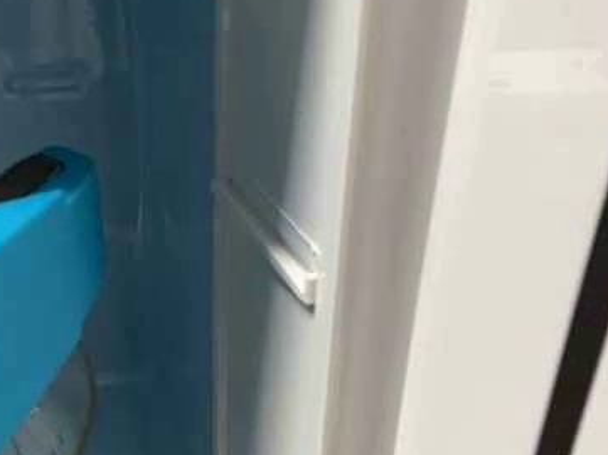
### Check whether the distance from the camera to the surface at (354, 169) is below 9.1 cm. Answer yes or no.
No

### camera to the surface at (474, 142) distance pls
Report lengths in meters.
Estimated at 0.125 m.

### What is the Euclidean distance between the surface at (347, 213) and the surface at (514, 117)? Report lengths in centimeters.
I get 3.2 cm.

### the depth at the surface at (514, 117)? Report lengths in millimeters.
The depth is 121 mm.

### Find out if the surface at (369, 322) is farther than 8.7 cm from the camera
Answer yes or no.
Yes

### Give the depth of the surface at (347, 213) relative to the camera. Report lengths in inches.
Approximately 5.4 in.

